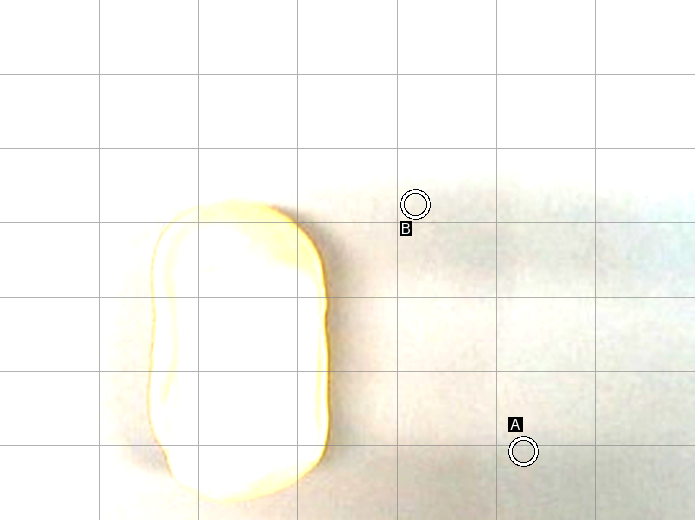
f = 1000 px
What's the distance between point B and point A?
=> ~9.2 cm
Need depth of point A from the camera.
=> I'd say 34.2 cm.
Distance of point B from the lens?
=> Estimated at 33.2 cm.
